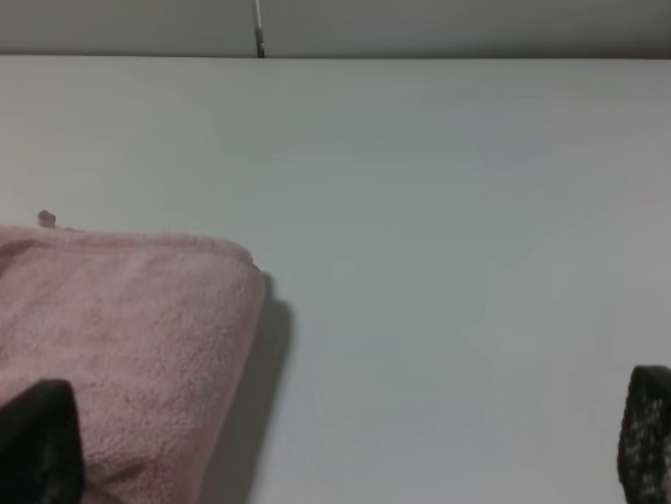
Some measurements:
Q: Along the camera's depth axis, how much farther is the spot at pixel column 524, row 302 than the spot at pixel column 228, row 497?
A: Approx. 0.089 metres.
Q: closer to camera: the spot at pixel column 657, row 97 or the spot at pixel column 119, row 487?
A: The spot at pixel column 119, row 487.
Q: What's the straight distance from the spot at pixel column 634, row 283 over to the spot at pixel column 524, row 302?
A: Approx. 0.076 metres.
